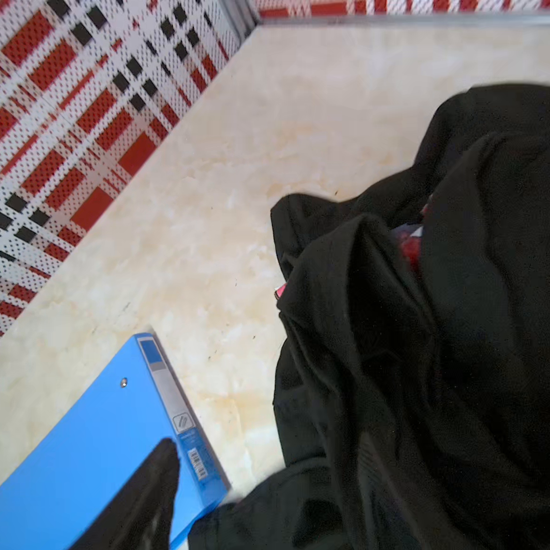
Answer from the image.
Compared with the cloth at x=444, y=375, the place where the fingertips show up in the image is lower.
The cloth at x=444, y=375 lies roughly 8 centimeters from the fingertips.
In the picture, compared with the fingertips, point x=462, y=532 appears lower.
